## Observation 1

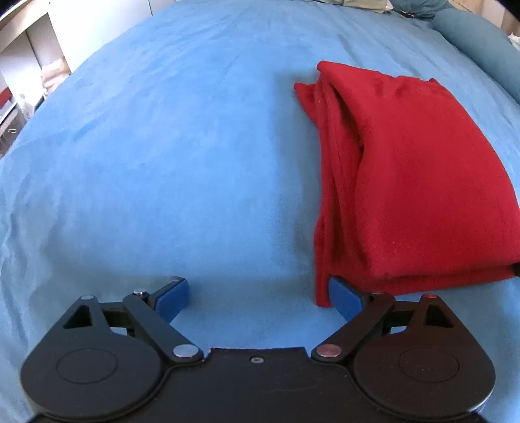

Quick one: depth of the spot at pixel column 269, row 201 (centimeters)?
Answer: Approximately 16.0 cm
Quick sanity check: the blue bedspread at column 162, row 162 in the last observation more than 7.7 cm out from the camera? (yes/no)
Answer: Yes
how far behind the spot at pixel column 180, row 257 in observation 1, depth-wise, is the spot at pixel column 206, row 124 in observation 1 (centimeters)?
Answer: Approximately 6.2 cm
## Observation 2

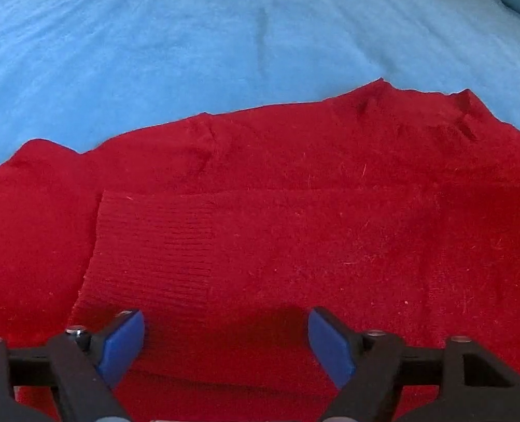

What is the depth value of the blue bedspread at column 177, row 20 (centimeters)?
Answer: Approximately 36.7 cm
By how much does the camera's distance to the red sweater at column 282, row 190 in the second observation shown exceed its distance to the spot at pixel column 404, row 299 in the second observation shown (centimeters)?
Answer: Approximately 3.4 cm
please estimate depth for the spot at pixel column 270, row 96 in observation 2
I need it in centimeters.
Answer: Approximately 26.8 cm
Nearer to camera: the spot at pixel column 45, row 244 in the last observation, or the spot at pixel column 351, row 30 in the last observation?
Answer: The spot at pixel column 45, row 244 in the last observation
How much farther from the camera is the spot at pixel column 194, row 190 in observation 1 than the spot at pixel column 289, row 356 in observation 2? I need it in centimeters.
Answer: 3.0 cm
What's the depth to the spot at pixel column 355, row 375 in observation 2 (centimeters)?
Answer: Approximately 7.8 cm
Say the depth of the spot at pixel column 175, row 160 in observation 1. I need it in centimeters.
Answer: Approximately 18.2 cm
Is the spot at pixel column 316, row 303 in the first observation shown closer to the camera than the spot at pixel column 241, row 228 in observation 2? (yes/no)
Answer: Yes
